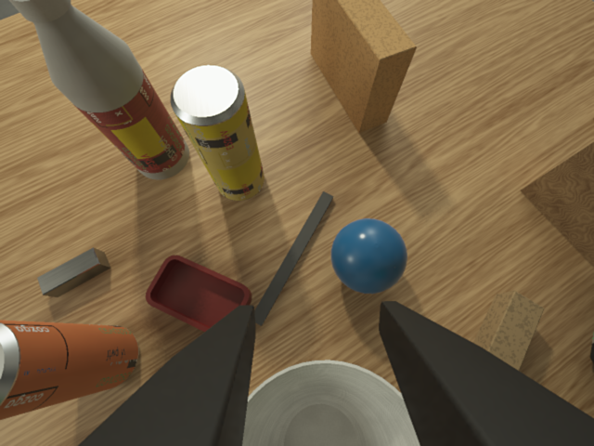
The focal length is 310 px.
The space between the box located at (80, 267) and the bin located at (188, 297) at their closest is 5.4cm.
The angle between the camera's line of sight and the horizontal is 70 deg.
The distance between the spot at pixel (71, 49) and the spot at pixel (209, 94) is 9.2cm.
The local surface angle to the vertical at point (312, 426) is 90 deg.
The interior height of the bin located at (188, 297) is 1.4cm.
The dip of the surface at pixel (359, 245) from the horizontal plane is 23 deg.
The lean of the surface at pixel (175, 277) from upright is 90 deg.
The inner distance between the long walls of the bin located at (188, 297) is 4.2cm.
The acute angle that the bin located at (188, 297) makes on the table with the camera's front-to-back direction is 65 deg.
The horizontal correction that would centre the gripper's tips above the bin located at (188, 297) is 10.5cm.
